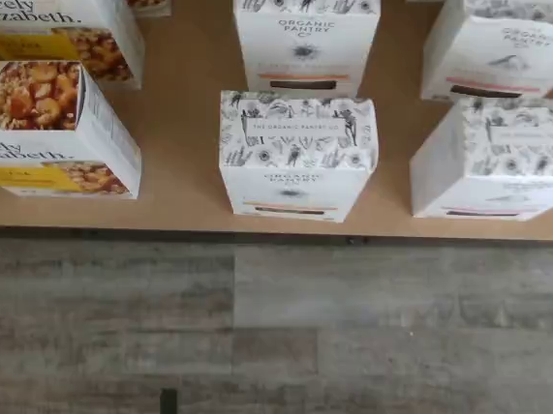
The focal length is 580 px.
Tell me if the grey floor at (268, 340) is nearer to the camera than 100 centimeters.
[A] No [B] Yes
[B] Yes

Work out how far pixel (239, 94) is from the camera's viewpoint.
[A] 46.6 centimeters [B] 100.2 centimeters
[A] 46.6 centimeters

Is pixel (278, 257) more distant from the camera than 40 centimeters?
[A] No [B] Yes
[B] Yes

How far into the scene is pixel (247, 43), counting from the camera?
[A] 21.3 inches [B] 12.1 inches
[A] 21.3 inches

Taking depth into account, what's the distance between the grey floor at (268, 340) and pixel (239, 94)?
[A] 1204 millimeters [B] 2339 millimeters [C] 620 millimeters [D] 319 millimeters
[D] 319 millimeters

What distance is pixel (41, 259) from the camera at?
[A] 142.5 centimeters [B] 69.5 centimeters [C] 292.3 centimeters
[B] 69.5 centimeters

